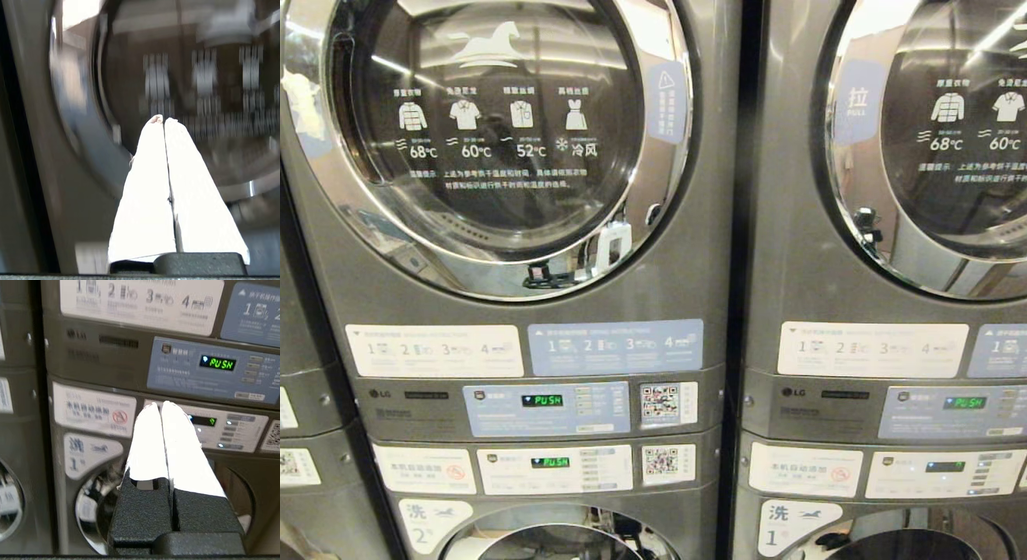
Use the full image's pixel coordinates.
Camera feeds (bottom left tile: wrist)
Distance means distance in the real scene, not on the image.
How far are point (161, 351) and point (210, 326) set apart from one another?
99 mm

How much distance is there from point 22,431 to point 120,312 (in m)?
0.392

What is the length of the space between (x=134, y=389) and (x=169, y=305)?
0.573ft

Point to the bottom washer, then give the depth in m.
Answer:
(273, 475), 0.659 m

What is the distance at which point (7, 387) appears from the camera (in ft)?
1.874

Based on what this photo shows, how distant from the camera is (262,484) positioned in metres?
0.679

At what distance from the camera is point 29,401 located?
0.608 m

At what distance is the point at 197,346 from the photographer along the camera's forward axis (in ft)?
1.554

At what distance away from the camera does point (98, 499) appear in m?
0.713

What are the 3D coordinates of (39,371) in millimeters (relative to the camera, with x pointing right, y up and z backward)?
(-234, 113, -586)

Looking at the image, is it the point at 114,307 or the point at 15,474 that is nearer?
the point at 114,307

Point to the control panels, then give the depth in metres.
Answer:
[220, 370], 0.496 metres

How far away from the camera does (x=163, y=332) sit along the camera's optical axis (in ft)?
1.528

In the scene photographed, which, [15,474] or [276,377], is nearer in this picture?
[276,377]

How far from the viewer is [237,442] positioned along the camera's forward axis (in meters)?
0.590

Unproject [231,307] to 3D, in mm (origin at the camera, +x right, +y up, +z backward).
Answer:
(158, 195, -436)

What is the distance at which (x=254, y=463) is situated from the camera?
2.070 feet

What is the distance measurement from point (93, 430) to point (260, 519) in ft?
1.895
